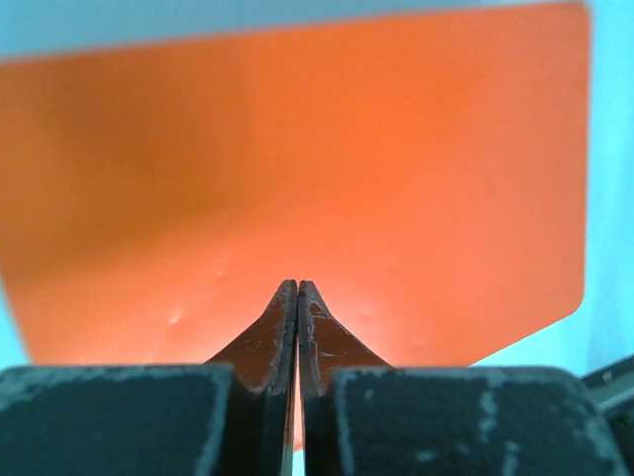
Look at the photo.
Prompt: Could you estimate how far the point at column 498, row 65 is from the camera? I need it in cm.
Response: ~23.3 cm

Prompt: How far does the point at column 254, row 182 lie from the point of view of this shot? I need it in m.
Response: ~0.186 m

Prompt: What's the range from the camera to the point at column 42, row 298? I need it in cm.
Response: ~16.4 cm

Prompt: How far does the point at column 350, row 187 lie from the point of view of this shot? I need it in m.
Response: ~0.209 m

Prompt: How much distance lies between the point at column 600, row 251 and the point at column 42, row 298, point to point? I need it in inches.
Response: ~17.9 in

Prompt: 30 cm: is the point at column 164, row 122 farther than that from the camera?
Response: No

